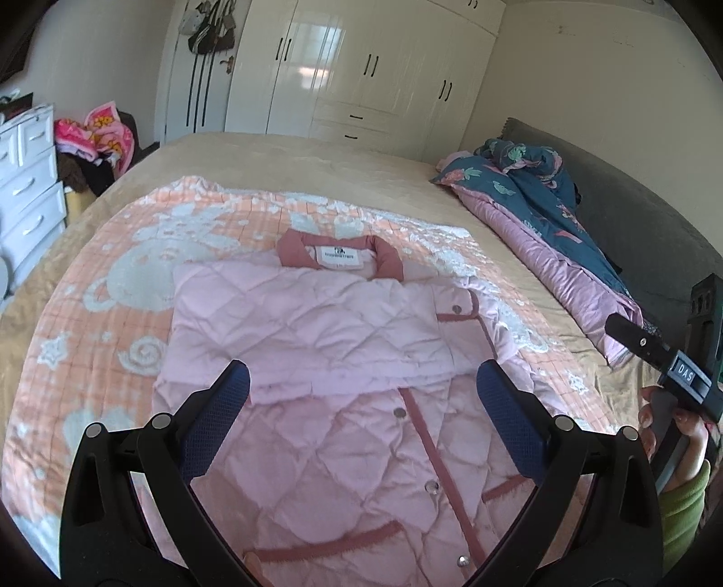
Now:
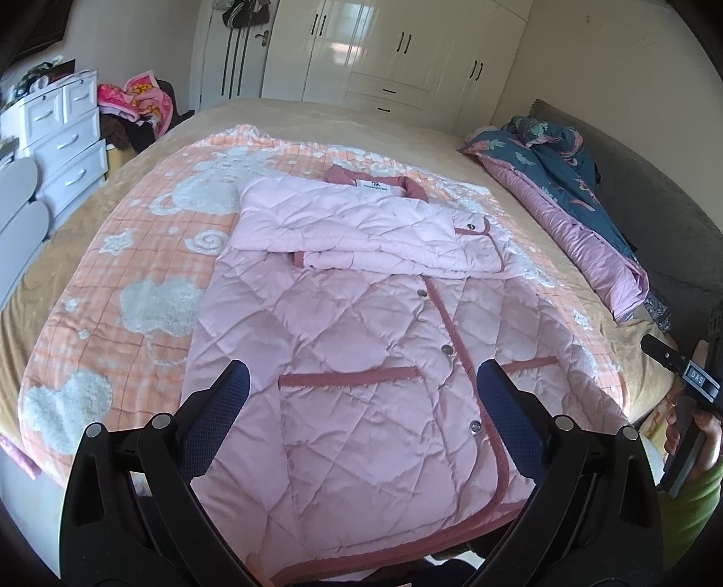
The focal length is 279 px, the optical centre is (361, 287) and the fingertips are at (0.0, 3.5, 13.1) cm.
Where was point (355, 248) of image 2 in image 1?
[313, 379]
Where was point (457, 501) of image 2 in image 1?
out of view
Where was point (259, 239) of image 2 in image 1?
[194, 374]
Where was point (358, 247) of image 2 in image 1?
[317, 377]
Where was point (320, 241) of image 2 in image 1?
[268, 376]
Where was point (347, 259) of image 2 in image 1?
[305, 389]
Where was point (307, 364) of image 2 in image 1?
[270, 538]
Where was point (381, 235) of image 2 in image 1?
[345, 357]
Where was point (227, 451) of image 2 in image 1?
out of view
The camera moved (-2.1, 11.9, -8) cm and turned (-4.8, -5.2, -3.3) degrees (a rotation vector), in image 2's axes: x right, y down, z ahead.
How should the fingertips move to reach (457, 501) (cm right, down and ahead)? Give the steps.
Same point in image 1: out of view, so can't triangulate
Depth by eye ≈ 19.3 cm
Right of the camera ≈ 9.1 cm
Down from the camera ≈ 20.2 cm
Offset = (right, down, depth) − fingertips = (9.1, 20.2, 19.3) − (0.0, 3.5, 13.1) = (9.1, 16.7, 6.2) cm
If I closed now, would that point be between the fingertips? no
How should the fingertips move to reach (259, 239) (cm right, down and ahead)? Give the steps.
Same point in image 1: (194, 374)
Lens distortion: too large to triangulate
Depth by eye ≈ 33.5 cm
Right of the camera ≈ -13.0 cm
Down from the camera ≈ -6.2 cm
Offset = (right, down, depth) − fingertips = (-13.0, -6.2, 33.5) − (0.0, 3.5, 13.1) = (-13.0, -9.7, 20.4) cm
If I closed now, would that point be between the fingertips? no
